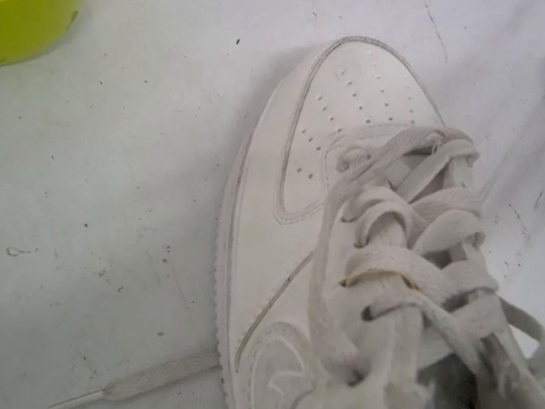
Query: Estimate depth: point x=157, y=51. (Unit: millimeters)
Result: 211 mm or so.
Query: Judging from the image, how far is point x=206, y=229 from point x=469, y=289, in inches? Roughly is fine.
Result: It's about 5 in.
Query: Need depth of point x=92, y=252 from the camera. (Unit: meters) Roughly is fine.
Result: Depth: 0.17 m.
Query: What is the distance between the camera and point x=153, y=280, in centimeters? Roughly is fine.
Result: 17 cm, roughly.
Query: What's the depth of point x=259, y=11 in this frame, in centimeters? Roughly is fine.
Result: Looks like 24 cm.
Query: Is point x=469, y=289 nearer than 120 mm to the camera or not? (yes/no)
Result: yes
